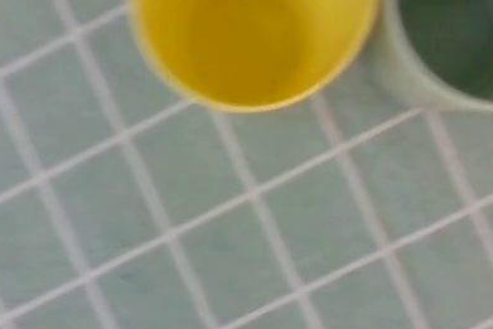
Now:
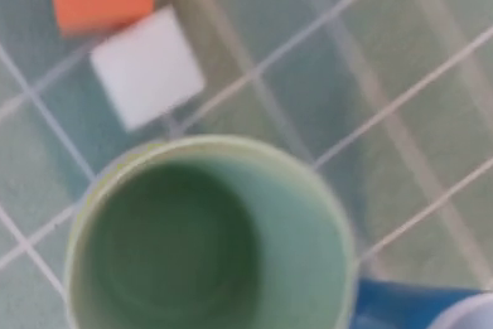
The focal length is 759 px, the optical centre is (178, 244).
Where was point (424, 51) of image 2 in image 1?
out of view
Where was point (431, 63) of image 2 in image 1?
out of view
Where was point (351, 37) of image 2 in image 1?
out of view
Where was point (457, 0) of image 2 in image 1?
out of view
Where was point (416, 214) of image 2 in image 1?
out of view
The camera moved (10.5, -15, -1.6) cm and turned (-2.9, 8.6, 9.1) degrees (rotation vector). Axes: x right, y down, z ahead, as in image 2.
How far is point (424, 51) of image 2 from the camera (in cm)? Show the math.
In image 1: out of view, so can't triangulate
Depth by eye: about 35.3 cm
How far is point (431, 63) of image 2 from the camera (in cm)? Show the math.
In image 1: out of view, so can't triangulate
Depth by eye: about 35.5 cm
